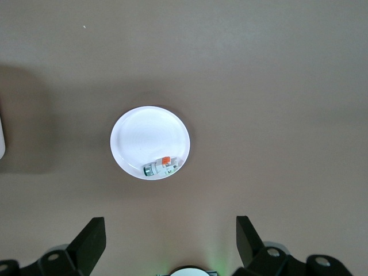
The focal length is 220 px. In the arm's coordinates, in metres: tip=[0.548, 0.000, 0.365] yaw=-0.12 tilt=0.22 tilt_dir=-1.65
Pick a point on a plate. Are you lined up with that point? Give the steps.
Plate: at (144, 136)
Spot straight below the gripper: (177, 112)
Gap right in the picture: about -0.078 m
Gap up in the picture: about -0.055 m
Picture right, in the arm's axes = (cos(yaw), sin(yaw)) = (cos(-0.12), sin(-0.12)) = (0.993, -0.120)
Picture up, in the arm's axes = (-sin(yaw), cos(yaw)) = (0.120, 0.993)
Move = gap right * picture right + gap up * picture up = -0.078 * (0.993, -0.120) + (-0.055) * (0.120, 0.993) = (-0.084, -0.045) m
New position = tip + move = (0.548, 0.000) + (-0.084, -0.045) = (0.464, -0.045) m
Distance to move = sqrt((-0.084)^2 + (-0.045)^2) = 0.095 m
Lined up (within 0.02 m)? 0.095 >= 0.02, so no
